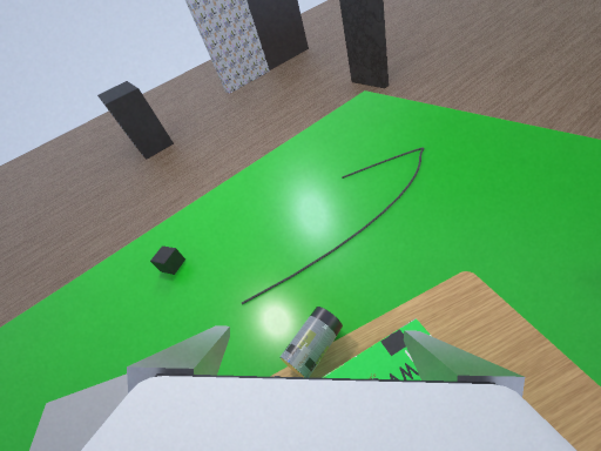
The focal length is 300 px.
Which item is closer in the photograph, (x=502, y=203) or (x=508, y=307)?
(x=508, y=307)

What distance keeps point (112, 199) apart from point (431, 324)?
2357 millimetres

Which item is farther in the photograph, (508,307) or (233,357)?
(233,357)

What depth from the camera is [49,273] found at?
67.70 inches

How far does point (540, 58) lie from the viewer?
1891 millimetres

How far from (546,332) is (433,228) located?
151 millimetres

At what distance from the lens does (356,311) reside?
32.7 centimetres

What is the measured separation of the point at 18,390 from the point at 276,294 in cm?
34.1

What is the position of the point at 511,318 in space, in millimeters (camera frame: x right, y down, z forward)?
(195, 86, 281)

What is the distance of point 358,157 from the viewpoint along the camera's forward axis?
518mm

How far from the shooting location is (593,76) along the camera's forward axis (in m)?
1.618

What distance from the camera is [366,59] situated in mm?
2136

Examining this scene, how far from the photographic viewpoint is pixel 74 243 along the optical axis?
73.34 inches

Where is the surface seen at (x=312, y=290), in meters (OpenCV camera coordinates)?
(0.015, 0.077, 0.360)

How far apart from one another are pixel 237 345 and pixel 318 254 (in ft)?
0.480

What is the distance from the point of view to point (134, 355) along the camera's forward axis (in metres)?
0.365

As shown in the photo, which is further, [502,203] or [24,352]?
[24,352]
